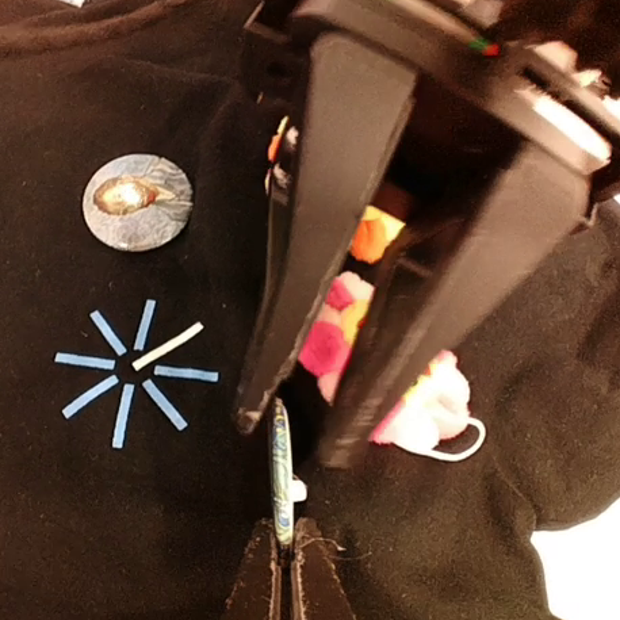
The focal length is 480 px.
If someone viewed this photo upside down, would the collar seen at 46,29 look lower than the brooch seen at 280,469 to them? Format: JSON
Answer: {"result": "yes"}
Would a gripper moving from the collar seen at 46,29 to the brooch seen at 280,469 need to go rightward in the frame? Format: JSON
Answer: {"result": "yes"}
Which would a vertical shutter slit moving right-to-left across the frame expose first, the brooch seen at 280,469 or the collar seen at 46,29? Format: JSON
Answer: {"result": "the brooch"}
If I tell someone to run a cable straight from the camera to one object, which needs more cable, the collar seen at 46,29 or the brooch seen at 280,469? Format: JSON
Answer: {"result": "the collar"}
